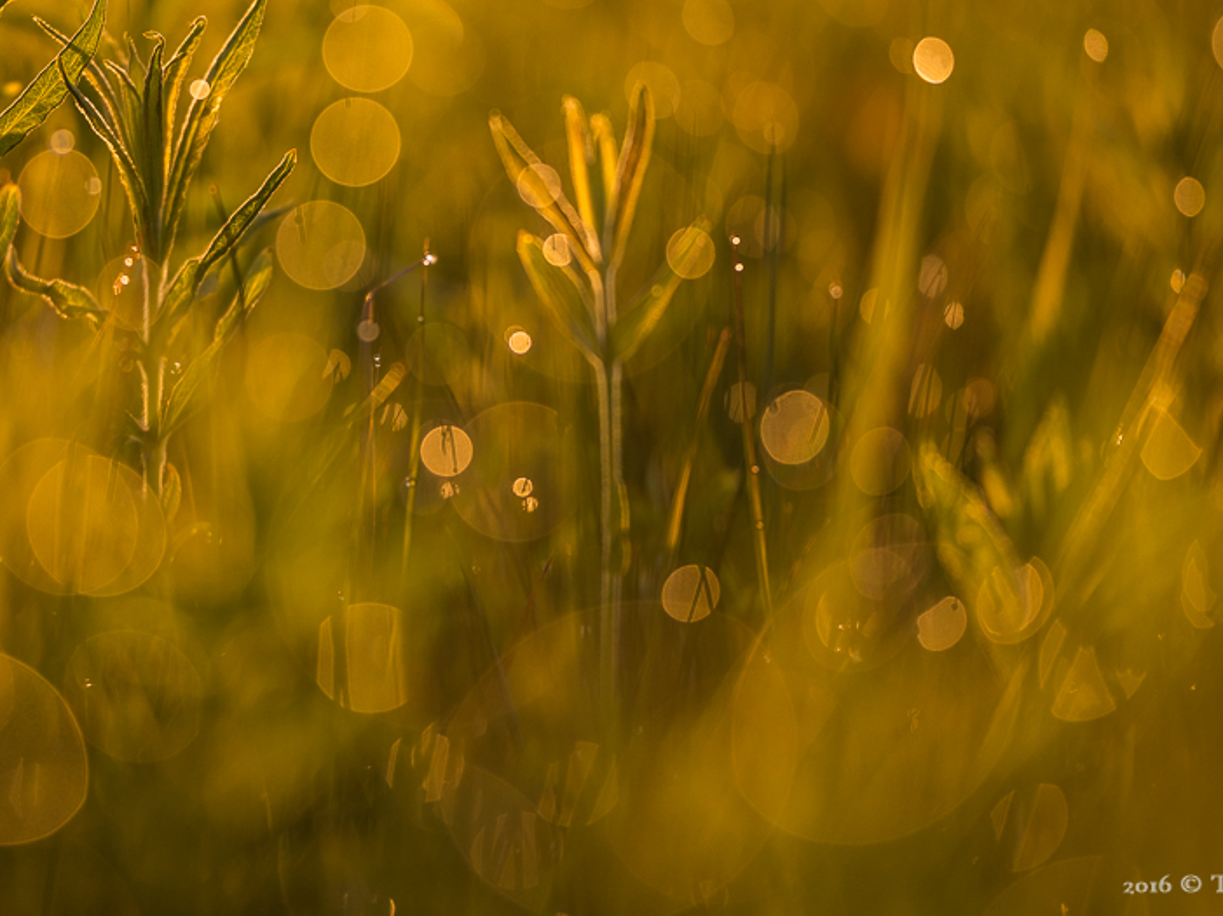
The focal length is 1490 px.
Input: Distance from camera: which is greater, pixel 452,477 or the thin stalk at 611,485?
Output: Pixel 452,477
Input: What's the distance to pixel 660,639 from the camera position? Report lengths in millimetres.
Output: 326 millimeters
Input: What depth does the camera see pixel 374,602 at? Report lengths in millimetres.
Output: 318 millimeters
